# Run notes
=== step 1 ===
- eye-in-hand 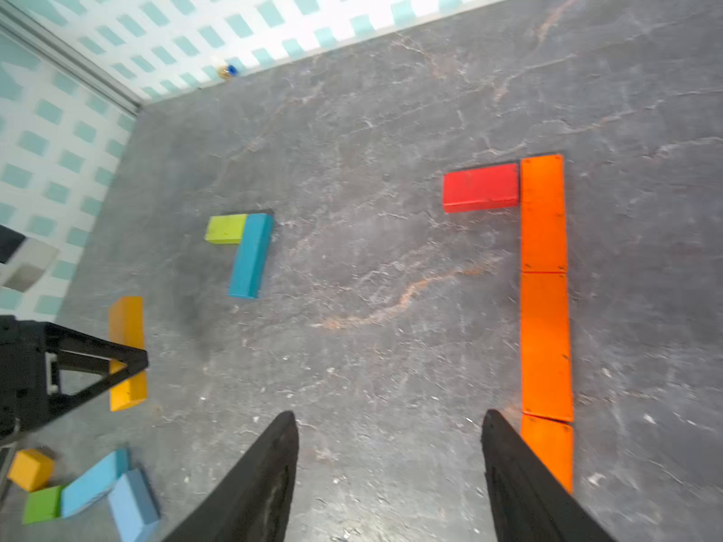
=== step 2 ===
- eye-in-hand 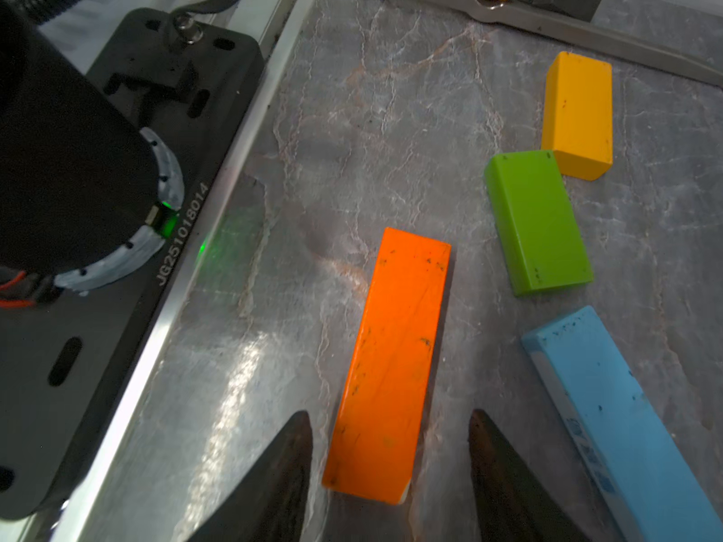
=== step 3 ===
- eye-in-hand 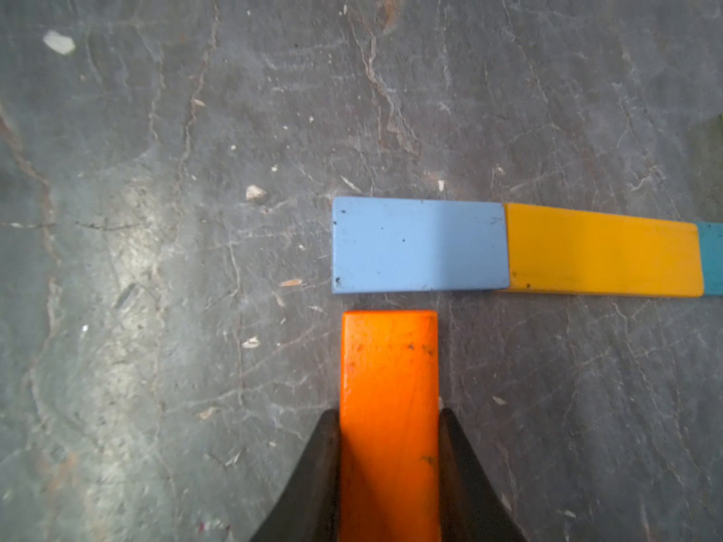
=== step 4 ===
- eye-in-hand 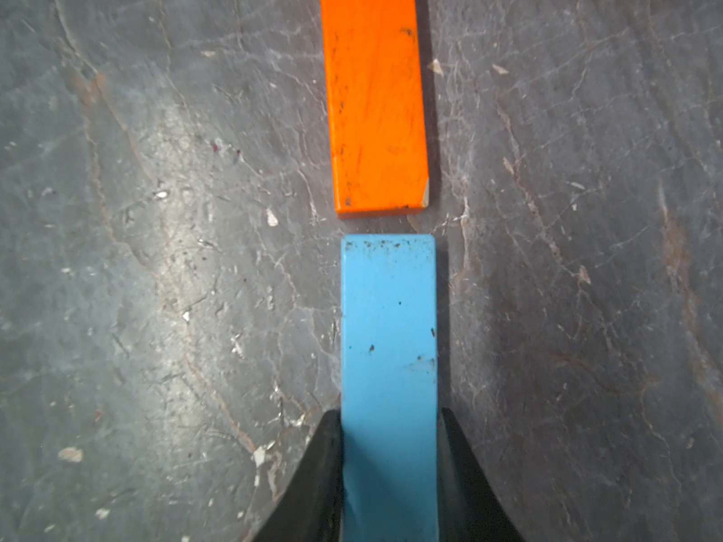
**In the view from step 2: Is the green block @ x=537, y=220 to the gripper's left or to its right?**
right

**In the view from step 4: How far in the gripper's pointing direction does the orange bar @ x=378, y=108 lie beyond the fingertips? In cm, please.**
3.9 centimeters

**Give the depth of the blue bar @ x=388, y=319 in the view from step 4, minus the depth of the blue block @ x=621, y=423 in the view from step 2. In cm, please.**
-2.3 centimeters

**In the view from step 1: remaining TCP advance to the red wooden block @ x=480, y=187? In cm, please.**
19.1 centimeters

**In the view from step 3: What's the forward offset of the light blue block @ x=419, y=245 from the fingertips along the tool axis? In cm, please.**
2.9 centimeters

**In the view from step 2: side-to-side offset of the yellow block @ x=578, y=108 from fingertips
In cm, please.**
9.2 centimeters to the right

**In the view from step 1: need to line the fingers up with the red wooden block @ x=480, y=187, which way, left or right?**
right

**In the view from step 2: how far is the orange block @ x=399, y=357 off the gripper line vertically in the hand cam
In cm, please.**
0.8 centimeters up

